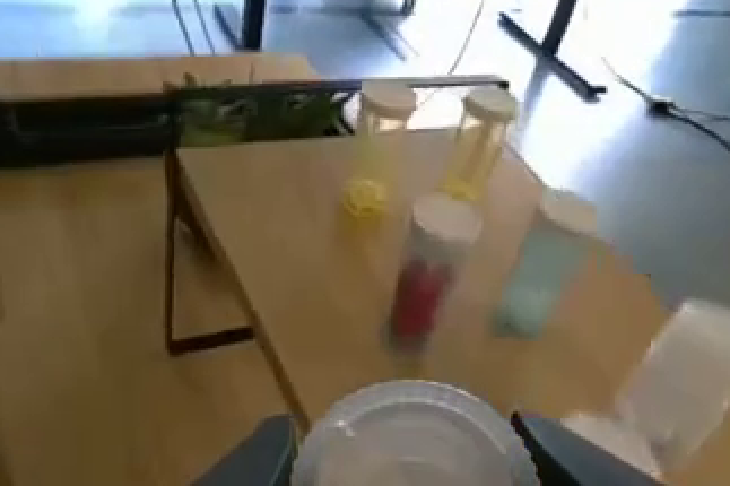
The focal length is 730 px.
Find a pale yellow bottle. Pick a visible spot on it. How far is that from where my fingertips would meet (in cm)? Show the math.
Where the fingertips would meet: pixel (412, 445), depth ≈ 10.9 cm
Pale yellow bottle: pixel (387, 100), depth ≈ 32.5 cm
Forward = object depth - fingertip depth = 32.5 - 10.9 = 21.6 cm
Right of the fingertips ≈ 1.0 cm
Down from the fingertips ≈ -11.6 cm
Distance = sqrt(forward^2 + right^2 + down^2) = sqrt(21.6^2 + 1.0^2 + (-11.6)^2) = 24.5 cm
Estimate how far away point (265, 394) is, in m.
0.459
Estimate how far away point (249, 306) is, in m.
0.305
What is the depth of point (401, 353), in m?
0.297
